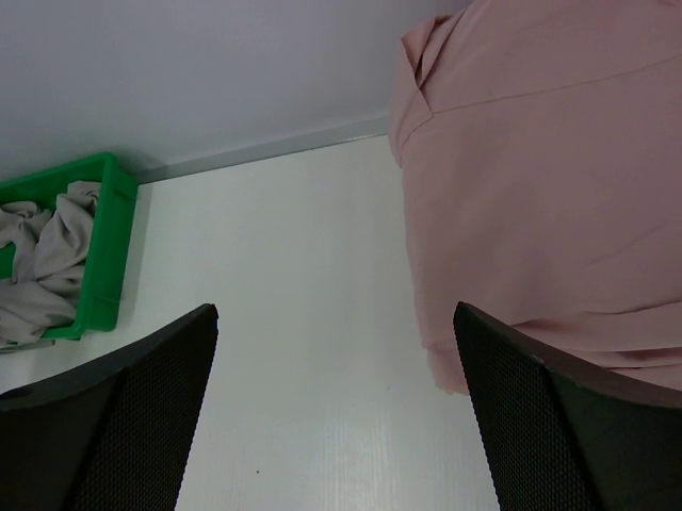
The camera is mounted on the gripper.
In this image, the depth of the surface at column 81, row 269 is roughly 21.0 inches.
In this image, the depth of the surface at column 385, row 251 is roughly 16.9 inches.
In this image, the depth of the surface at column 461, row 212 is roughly 9.9 inches.
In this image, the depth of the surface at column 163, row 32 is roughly 15.1 inches.
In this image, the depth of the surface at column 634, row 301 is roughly 7.8 inches.
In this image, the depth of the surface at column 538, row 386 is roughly 3.5 inches.
